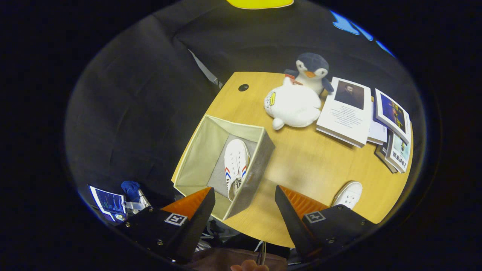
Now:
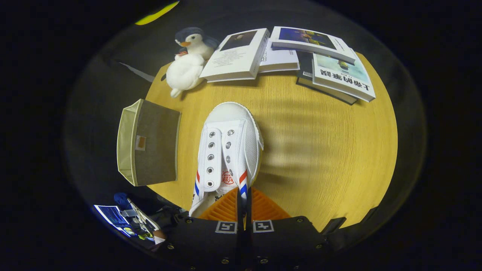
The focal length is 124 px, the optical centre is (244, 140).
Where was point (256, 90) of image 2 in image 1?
[350, 152]
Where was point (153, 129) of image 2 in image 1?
[258, 165]
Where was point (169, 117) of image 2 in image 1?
[269, 152]
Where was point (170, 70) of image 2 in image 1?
[283, 97]
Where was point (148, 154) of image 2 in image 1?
[245, 191]
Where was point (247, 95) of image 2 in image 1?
[344, 154]
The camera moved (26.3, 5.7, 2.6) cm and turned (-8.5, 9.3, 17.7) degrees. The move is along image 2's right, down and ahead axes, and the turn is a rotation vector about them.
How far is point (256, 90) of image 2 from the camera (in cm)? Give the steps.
In image 1: (350, 152)
Lens distortion: too large to triangulate
Depth ≈ 32.6 cm
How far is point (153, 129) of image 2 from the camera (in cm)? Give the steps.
In image 1: (258, 165)
Lens distortion: too large to triangulate
Depth ≈ 28.6 cm
